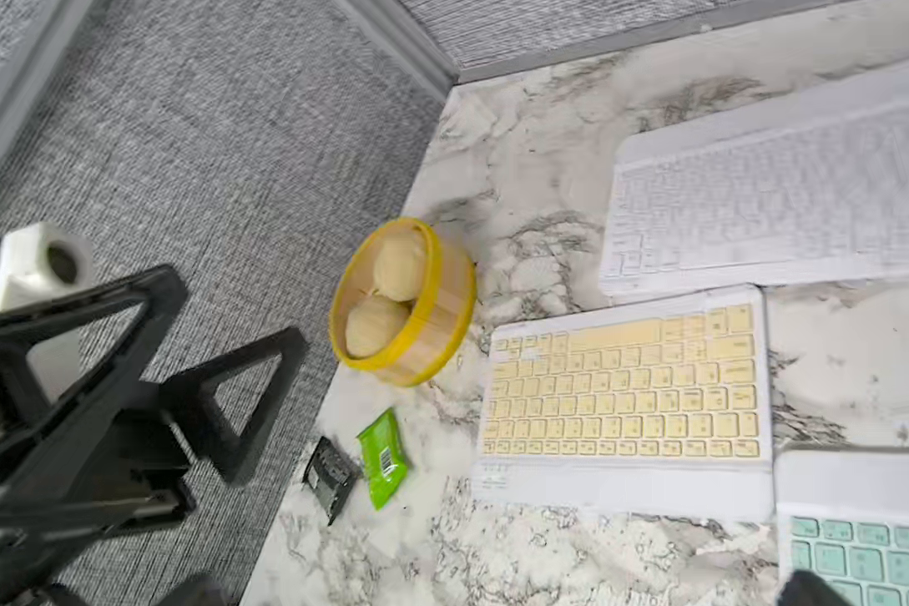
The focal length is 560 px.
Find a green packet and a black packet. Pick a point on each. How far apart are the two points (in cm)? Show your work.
Green packet: pixel (384, 457), depth ≈ 58.3 cm
Black packet: pixel (332, 476), depth ≈ 63.0 cm
Gap in the image plane ≈ 7.5 cm
Depth gap = 63.0 - 58.3 = 4.7 cm
Total distance = √(gap in the image plane² + depth gap²) = √(7.5² + 4.7²) = 8.9 cm
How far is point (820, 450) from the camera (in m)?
0.35
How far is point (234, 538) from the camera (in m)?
0.70
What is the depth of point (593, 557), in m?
0.41
